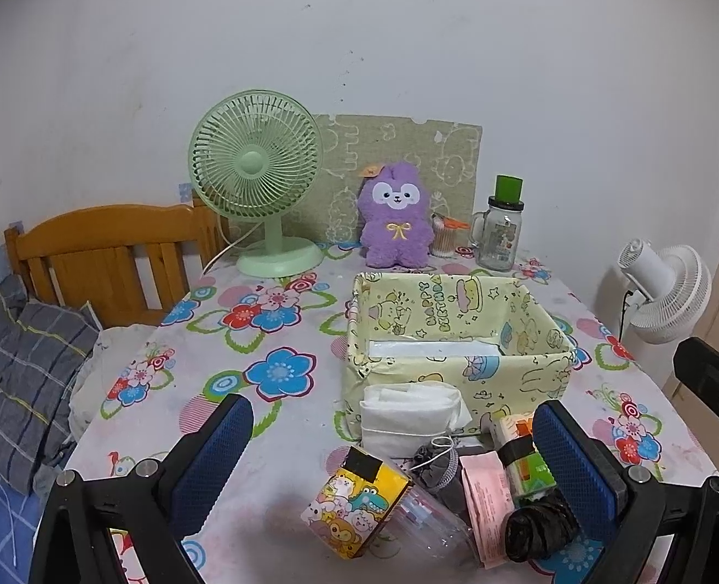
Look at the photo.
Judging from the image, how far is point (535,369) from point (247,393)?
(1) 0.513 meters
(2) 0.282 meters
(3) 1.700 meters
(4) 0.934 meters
(2)
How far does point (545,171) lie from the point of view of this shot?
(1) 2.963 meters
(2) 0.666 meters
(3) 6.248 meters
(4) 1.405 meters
(2)
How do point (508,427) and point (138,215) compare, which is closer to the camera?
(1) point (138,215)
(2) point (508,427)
(2)
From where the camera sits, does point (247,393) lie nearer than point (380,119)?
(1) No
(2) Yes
(2)
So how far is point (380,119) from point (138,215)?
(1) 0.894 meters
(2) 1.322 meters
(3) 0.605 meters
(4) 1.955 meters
(3)
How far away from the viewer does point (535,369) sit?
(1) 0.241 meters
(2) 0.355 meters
(1)
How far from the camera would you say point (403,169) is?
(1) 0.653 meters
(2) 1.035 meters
(1)
